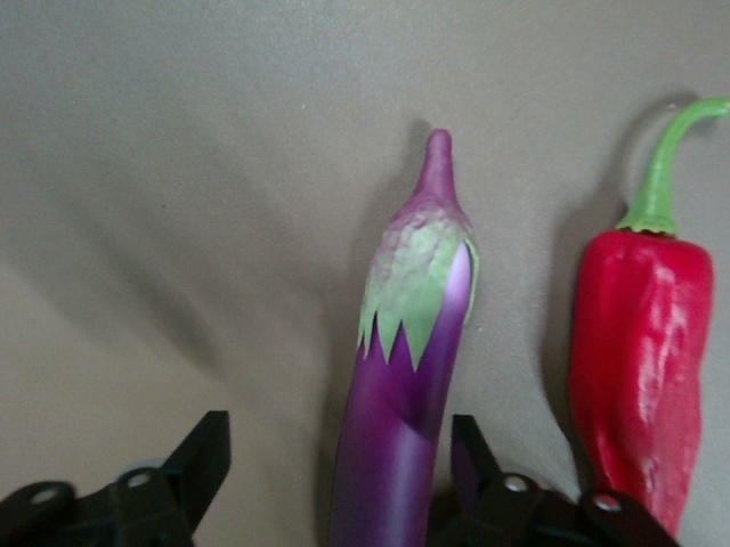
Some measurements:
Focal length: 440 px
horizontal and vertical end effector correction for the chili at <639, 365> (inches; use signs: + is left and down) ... [-3.9, -1.4]
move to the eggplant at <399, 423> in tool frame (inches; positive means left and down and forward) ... [-0.8, -0.7, -0.7]
